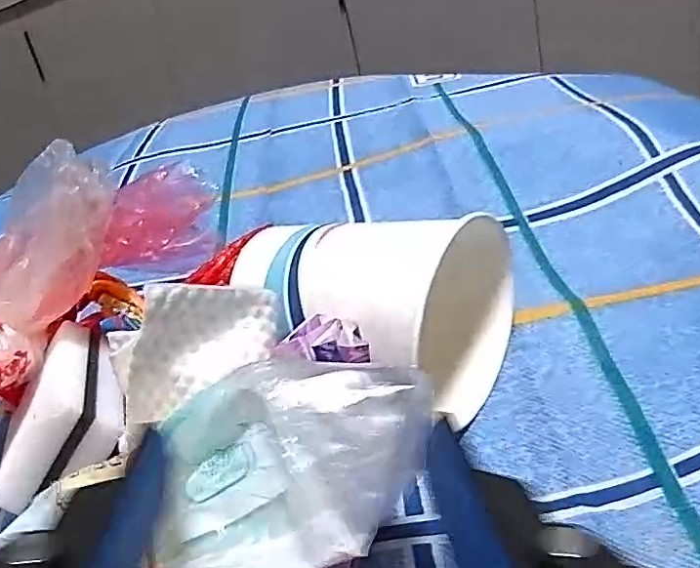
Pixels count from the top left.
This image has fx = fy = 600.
Comparing the white tissue at pixel 201,344 and the surface at 75,299, the more distant object is the surface at 75,299.
Between the surface at 219,201 and the white block at pixel 55,412, the greater distance from the camera belongs to the surface at 219,201.
Measured from the camera, the white paper cup at pixel 396,304 is 17 cm away.
The surface at 331,233 is at a depth of 21 cm.
Looking through the camera, the surface at 601,244 is about 25 cm away.
The estimated depth of the surface at 668,247 from the camera is 24 cm.
The z-distance from the camera to the surface at 102,299 is 22 cm.
